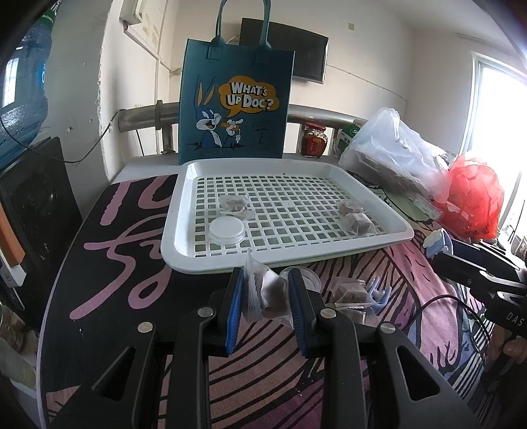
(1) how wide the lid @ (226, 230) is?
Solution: Roughly 3.8 centimeters.
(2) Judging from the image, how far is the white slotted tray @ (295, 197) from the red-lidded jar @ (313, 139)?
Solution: Roughly 31.3 centimeters.
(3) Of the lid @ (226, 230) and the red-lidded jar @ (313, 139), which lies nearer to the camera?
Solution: The lid.
